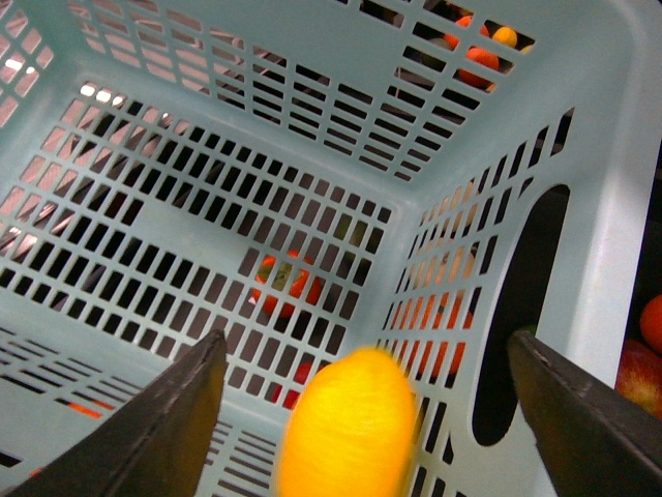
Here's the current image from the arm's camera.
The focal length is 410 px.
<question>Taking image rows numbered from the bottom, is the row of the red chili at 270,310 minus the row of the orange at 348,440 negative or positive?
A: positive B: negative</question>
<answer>A</answer>
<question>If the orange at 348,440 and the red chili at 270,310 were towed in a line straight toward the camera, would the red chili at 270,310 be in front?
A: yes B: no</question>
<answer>B</answer>
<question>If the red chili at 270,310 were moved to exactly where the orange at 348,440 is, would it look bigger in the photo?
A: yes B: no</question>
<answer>A</answer>
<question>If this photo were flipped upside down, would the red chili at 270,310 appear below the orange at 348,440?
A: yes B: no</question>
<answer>A</answer>
